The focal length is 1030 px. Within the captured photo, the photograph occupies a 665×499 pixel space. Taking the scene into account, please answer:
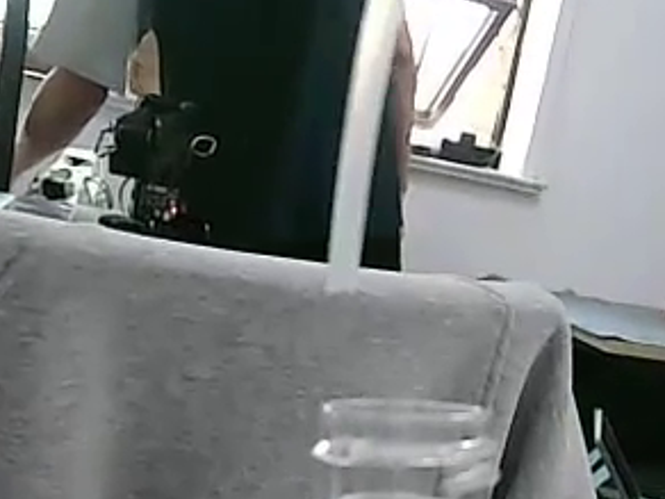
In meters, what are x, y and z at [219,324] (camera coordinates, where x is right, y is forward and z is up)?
(-0.051, 0.461, -0.034)

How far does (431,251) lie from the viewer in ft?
8.605

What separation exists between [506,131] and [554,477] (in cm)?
221.9

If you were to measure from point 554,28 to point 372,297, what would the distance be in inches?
88.90

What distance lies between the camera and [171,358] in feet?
1.506

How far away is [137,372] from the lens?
455 millimetres

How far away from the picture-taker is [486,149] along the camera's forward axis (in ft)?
8.901

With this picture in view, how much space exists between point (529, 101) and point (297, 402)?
7.440 feet

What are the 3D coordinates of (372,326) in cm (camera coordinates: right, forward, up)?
(1.9, 49.2, -3.7)

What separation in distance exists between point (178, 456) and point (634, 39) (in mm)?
2435

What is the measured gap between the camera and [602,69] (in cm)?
266.5

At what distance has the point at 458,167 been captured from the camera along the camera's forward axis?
259.9 cm

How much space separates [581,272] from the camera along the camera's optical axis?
2.759 metres

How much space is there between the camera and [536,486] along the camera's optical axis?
0.555 meters

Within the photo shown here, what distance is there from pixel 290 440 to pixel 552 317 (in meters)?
0.154

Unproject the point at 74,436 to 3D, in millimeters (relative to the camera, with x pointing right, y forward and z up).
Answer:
(-114, 451, -82)

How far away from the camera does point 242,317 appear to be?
0.464m
